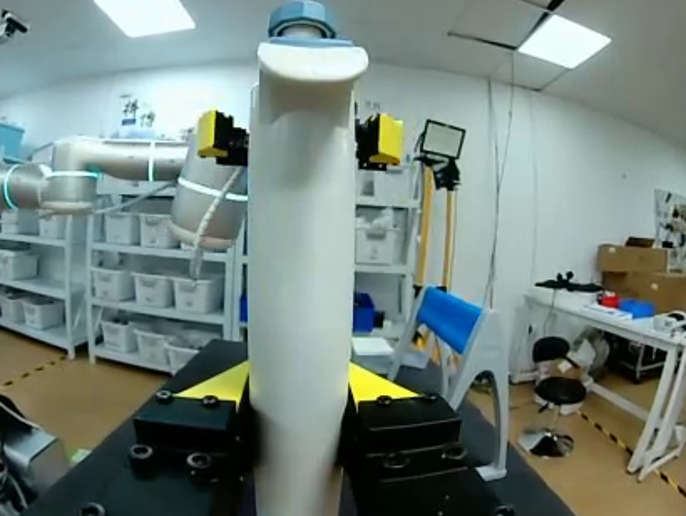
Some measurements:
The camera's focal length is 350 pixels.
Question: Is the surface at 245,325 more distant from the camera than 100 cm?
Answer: yep

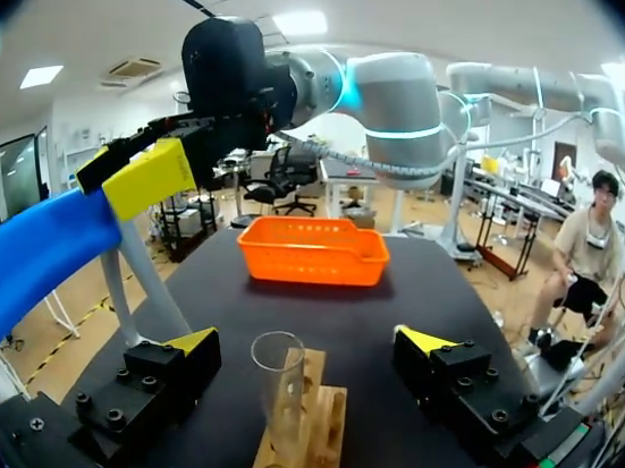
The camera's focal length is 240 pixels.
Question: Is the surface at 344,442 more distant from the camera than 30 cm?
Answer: nope

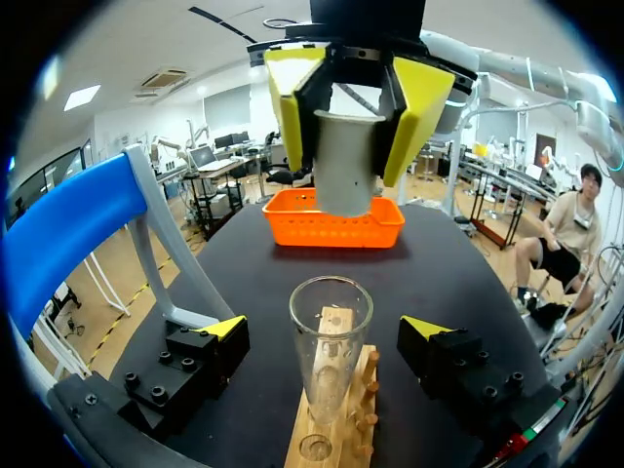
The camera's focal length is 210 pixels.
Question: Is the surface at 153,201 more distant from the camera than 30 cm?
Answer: nope

